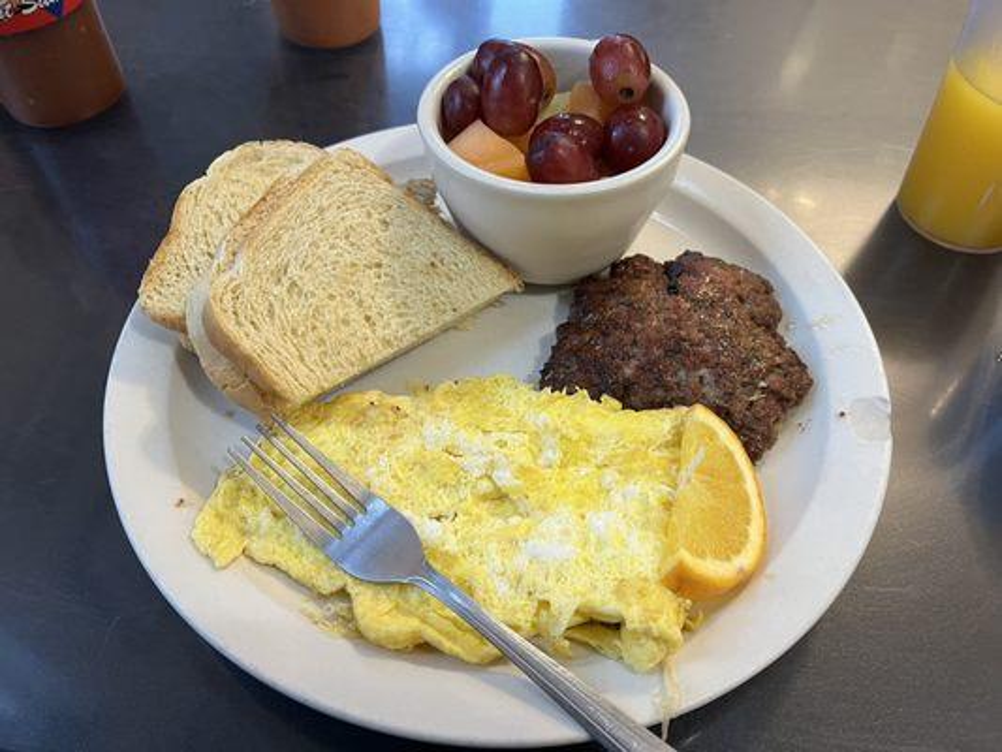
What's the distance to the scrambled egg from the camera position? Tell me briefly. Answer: I'd say 39.2 cm.
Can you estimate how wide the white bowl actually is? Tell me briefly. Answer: Something like 9.1 cm.
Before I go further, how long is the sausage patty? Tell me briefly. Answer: Roughly 9.0 cm.
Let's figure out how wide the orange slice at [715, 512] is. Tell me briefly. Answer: It's about 3.0 cm across.
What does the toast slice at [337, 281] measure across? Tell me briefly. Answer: Best guess: 10.5 cm.
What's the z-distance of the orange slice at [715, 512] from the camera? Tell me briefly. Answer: Roughly 38.2 cm.
